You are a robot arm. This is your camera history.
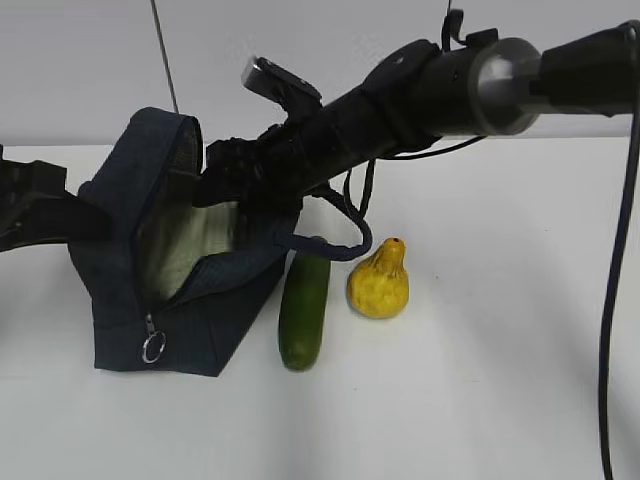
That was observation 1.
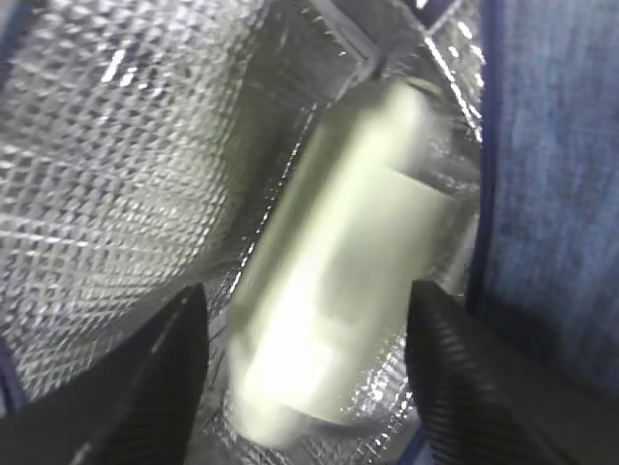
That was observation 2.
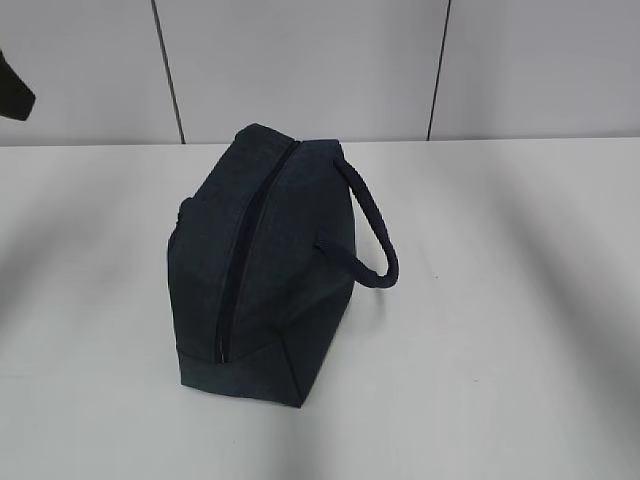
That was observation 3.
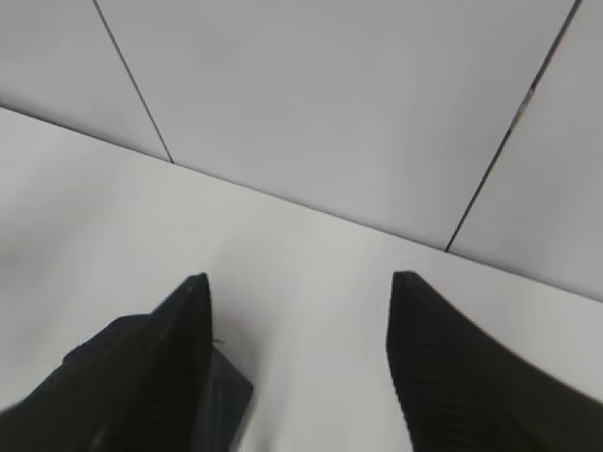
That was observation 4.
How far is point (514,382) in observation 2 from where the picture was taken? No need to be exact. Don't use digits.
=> Eight centimetres.
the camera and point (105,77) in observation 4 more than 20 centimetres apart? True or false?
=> True.
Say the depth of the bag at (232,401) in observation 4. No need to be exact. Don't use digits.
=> Forty-eight centimetres.
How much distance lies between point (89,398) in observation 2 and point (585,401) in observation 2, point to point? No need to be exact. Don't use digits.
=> Seven centimetres.
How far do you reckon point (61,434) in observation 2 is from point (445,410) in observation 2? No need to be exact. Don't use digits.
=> Seven centimetres.
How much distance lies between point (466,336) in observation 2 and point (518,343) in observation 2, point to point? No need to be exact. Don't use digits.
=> Two centimetres.
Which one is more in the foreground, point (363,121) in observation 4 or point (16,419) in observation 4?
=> Point (16,419) in observation 4.
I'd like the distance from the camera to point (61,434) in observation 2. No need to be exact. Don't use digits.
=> Six centimetres.
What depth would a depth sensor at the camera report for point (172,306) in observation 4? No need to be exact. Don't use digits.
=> Ten centimetres.
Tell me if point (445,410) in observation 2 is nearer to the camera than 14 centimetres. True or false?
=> True.
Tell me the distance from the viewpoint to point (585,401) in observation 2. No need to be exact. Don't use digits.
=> Seven centimetres.
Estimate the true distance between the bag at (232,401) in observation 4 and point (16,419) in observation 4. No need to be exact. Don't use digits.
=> Forty-six centimetres.
